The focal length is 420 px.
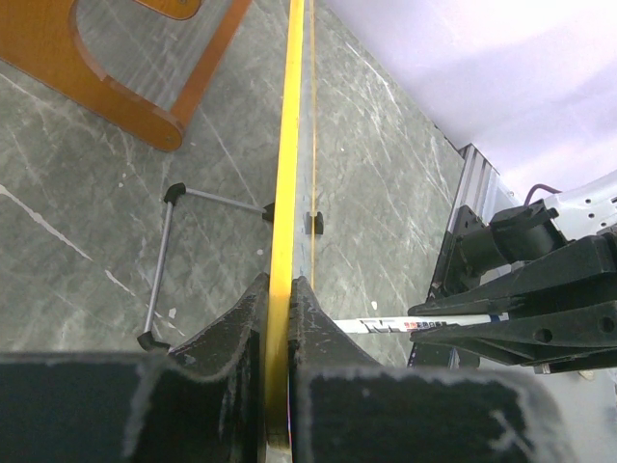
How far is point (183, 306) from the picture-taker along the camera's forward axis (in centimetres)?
34.9

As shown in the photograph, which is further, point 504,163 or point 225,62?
point 504,163

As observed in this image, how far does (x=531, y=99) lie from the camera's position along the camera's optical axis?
73.6cm

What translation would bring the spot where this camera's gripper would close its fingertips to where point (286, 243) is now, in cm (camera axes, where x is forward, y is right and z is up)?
(-2.3, 0.2, 1.5)

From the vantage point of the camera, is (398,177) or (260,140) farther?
(398,177)

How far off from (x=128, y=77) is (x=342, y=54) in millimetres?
376

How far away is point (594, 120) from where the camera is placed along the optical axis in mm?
717

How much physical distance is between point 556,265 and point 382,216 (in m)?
0.333

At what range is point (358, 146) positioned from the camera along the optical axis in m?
0.596

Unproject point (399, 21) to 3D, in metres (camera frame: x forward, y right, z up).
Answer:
(0.737, 0.161, 0.371)

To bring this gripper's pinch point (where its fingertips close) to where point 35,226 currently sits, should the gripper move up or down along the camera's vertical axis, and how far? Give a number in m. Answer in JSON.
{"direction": "up", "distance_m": 0.022}

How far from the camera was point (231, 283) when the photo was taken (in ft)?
1.266

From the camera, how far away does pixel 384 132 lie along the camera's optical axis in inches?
25.69

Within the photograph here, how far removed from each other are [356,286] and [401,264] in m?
0.098

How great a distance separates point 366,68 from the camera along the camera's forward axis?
27.51 inches

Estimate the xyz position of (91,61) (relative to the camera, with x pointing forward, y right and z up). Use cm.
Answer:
(33.0, -17.6, 13.7)

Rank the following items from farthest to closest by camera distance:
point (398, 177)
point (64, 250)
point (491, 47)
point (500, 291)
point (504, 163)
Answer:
point (504, 163)
point (491, 47)
point (398, 177)
point (64, 250)
point (500, 291)

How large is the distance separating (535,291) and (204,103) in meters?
0.366

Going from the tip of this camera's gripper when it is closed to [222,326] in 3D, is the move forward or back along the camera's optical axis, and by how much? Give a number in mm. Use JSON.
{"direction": "back", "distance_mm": 55}

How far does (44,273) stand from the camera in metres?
0.296

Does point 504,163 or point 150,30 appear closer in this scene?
point 150,30

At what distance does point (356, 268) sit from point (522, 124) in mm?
495

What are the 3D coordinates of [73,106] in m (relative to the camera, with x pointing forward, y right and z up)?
(0.357, -0.205, 0.109)

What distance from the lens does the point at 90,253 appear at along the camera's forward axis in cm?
32.0

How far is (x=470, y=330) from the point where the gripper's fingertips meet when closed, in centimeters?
16.1

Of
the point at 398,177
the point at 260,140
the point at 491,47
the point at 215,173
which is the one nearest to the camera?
the point at 215,173

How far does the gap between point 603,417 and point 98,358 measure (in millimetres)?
940
